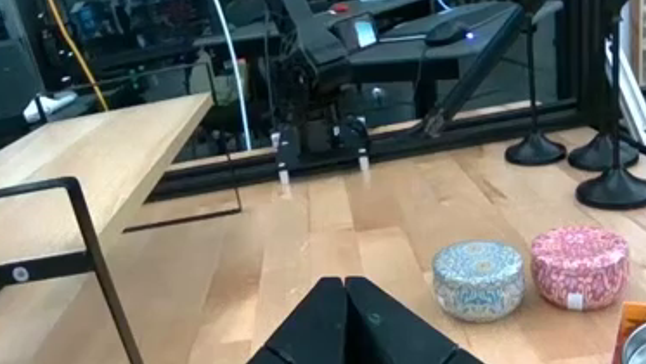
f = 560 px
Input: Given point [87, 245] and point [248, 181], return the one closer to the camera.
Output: point [87, 245]
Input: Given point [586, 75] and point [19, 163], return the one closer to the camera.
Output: point [19, 163]
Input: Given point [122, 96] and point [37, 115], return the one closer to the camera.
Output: point [37, 115]
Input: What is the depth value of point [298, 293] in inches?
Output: about 18.8in
